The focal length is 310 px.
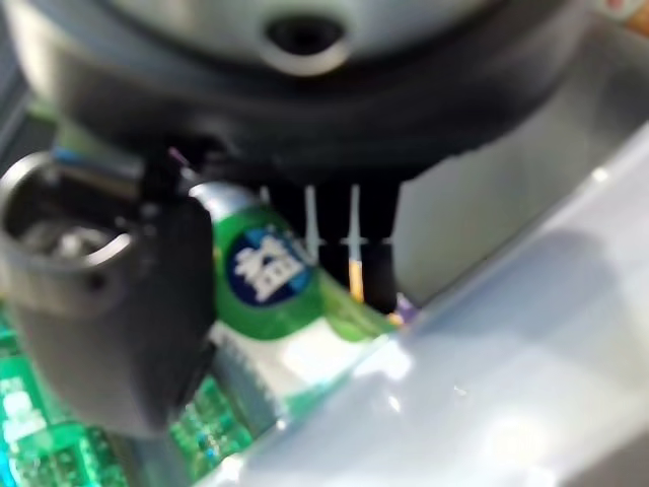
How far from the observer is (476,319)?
0.196 feet

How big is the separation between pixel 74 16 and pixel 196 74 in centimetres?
1.6

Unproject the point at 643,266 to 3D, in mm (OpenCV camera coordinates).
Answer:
(53, 2, 50)

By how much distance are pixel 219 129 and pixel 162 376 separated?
51 millimetres

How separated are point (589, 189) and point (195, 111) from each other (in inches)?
3.04

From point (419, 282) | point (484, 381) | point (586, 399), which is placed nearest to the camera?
point (586, 399)

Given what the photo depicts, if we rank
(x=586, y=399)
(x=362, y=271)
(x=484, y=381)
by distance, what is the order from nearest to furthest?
(x=586, y=399)
(x=484, y=381)
(x=362, y=271)

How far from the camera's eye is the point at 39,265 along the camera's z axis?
4.6 cm

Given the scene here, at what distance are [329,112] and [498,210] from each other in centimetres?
26.1

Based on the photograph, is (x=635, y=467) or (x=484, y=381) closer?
(x=635, y=467)

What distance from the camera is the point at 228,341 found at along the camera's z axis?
0.251 feet

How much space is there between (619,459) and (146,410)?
0.253ft

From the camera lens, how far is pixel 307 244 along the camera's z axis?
0.380 feet

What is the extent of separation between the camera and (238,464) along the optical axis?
0.231 feet

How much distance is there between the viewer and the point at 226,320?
2.99 inches

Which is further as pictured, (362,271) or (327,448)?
(362,271)

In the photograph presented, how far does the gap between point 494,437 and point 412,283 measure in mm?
242

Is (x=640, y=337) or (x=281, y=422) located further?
(x=281, y=422)

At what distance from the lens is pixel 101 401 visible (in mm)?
61

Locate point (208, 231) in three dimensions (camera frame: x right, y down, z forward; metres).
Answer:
(-0.023, -0.004, 0.062)

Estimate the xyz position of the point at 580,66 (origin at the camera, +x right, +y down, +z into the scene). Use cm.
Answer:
(21.3, -15.5, 25.1)

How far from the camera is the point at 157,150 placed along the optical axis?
0.053 m

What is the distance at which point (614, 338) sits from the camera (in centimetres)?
4.9
